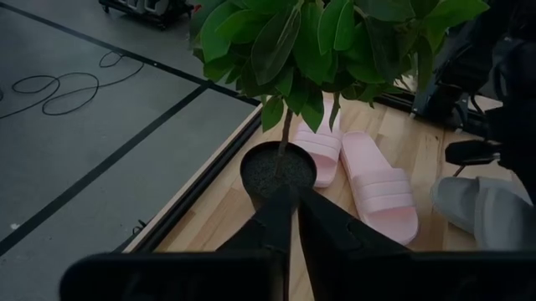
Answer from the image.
Q1. Please give the three-axis offset from the jaws to the top grey slide @ <482, 204>. Give it in mm.
A1. right 309 mm; down 155 mm; forward 257 mm

